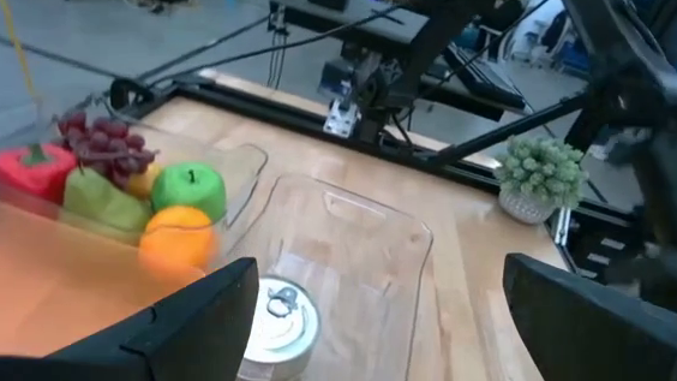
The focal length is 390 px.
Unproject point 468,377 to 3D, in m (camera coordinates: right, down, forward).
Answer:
(0.131, 0.189, 0.383)

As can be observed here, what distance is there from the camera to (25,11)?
120.46 inches

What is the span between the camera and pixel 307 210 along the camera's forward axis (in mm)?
540

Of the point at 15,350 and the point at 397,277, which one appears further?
the point at 397,277

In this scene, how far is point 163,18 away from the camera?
3.812 metres

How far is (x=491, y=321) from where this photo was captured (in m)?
0.457

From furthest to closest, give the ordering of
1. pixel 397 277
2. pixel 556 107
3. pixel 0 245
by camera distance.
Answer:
pixel 556 107
pixel 397 277
pixel 0 245

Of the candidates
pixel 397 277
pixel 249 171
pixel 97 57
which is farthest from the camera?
pixel 97 57

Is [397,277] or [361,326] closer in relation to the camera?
[361,326]

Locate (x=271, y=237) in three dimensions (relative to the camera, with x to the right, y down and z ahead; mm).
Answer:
(-81, 58, 477)

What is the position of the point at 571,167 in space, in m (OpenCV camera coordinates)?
(0.370, -0.036, 0.609)

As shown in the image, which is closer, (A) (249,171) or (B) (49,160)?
(B) (49,160)

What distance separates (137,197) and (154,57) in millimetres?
3002

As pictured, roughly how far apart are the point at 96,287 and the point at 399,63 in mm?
533

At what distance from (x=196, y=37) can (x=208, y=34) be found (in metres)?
0.228

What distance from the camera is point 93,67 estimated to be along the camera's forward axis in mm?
2585

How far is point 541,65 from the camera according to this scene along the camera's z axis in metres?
4.235

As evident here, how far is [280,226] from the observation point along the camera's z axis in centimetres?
49.8

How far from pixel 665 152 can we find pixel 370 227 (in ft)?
1.093

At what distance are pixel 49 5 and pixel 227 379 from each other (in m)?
4.306

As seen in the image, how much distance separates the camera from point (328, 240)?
500mm

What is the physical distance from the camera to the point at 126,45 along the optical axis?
3.025m

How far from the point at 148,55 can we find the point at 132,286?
3106mm
